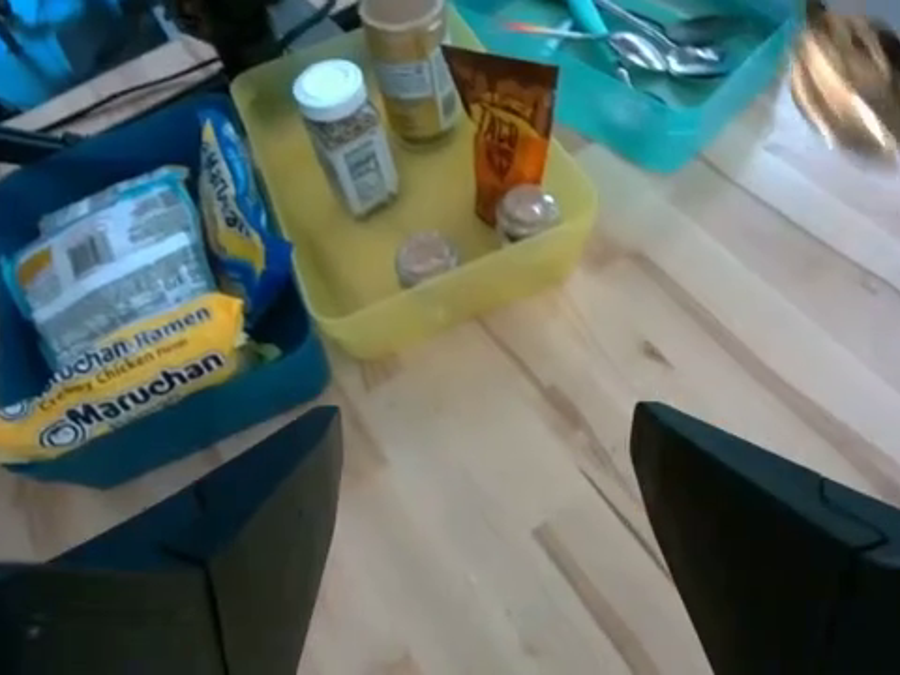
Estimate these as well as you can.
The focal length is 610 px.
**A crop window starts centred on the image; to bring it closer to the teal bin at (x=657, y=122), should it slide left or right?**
Right.

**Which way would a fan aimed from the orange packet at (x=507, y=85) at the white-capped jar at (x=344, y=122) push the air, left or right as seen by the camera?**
Left.

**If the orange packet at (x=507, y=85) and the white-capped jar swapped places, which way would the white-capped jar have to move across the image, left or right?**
Right.

